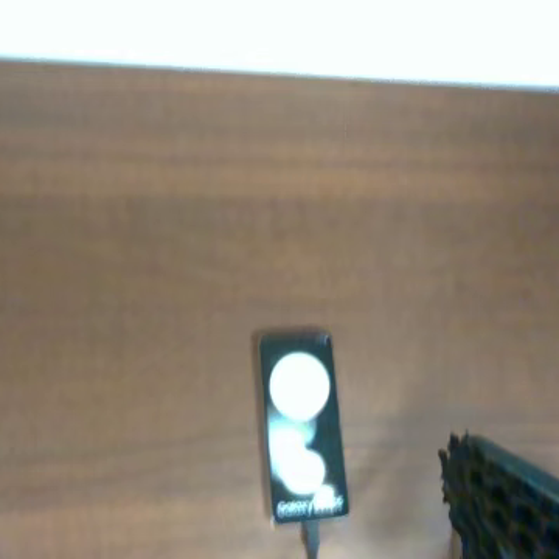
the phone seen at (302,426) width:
7 cm
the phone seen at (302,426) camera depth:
46 cm
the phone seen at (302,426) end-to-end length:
17 cm
